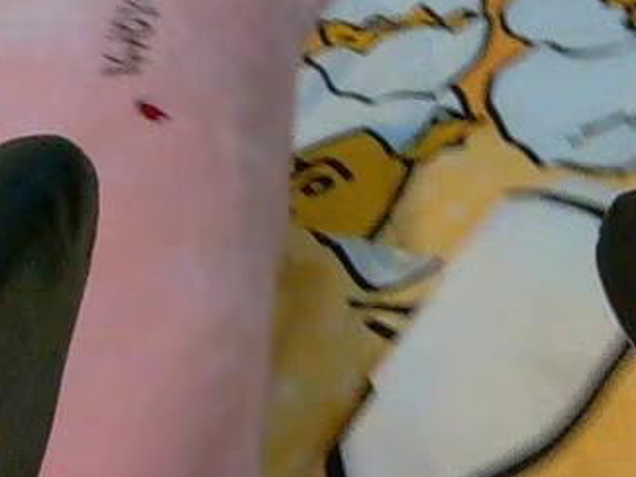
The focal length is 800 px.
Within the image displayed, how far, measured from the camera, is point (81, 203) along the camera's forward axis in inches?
3.83

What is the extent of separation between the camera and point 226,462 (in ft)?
0.60

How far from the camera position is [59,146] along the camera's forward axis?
0.10m

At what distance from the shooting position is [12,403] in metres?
0.08

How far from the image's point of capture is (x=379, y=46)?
54.4 centimetres

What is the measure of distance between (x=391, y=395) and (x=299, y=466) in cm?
4.0

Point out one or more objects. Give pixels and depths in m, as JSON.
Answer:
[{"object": "blanket", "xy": [544, 112], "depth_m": 0.441}]

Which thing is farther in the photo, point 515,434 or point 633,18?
point 633,18

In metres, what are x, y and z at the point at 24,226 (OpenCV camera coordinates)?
(-0.030, -0.001, 0.081)

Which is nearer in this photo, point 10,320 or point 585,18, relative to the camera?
point 10,320

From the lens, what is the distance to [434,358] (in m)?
0.23

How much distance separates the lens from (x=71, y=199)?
0.09 meters

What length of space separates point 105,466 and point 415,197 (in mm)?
266

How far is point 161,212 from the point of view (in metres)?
0.21

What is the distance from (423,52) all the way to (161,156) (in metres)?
0.33

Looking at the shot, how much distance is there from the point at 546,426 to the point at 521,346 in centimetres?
2.4

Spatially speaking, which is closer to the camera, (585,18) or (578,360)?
(578,360)

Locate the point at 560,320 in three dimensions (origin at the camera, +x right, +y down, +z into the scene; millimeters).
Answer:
(63, 21, 216)
